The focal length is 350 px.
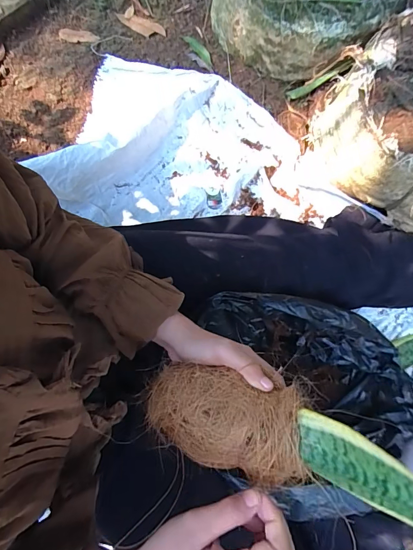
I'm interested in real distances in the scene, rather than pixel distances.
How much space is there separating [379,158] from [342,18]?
25.9cm

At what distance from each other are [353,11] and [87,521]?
2.628 feet

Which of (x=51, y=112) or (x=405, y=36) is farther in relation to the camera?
(x=51, y=112)

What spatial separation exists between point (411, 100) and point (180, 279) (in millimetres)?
401

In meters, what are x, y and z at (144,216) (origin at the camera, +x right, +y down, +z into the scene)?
(-0.122, -0.115, 0.643)

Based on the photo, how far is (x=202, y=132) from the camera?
0.69 m

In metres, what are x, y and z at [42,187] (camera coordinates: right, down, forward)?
(-0.193, -0.103, 0.374)

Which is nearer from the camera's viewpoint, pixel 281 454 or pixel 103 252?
pixel 281 454

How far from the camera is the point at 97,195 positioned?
2.016 ft

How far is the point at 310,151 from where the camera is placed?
26.14 inches

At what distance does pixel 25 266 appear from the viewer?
0.29 m

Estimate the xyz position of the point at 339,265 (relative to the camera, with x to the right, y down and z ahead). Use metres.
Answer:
(0.190, -0.018, 0.558)

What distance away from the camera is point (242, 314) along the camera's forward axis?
508mm

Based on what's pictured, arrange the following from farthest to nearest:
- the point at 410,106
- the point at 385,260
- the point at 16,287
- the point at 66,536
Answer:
1. the point at 385,260
2. the point at 410,106
3. the point at 66,536
4. the point at 16,287

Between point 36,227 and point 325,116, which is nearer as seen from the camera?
point 36,227

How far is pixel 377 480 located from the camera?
0.966ft

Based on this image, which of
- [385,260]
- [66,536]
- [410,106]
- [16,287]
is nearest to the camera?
[16,287]

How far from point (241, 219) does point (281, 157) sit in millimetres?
159

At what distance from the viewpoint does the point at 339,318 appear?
1.758 feet

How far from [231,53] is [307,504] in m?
0.77

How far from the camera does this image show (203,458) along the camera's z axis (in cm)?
34.8

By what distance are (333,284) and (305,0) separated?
463 mm

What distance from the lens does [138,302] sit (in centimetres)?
37.4
